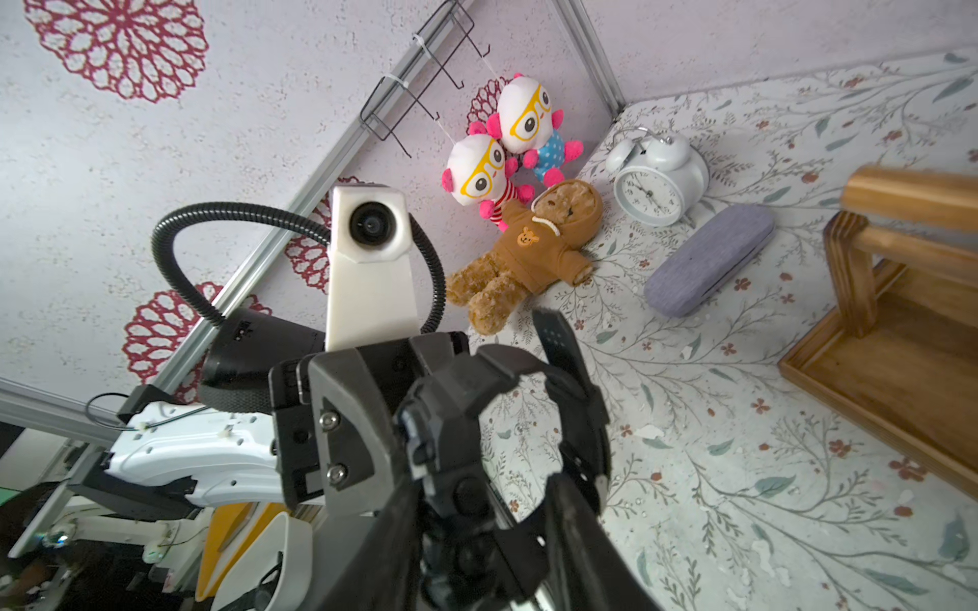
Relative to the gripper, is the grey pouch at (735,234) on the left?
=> nope
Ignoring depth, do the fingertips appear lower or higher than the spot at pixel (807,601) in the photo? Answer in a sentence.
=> The fingertips are higher in the photo.
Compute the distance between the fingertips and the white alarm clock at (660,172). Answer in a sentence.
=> The white alarm clock at (660,172) is 442 mm away.
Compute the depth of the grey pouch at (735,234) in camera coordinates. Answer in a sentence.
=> I'd say 393 mm.
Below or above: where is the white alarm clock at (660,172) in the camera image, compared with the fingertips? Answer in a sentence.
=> The white alarm clock at (660,172) appears above the fingertips in the camera image.
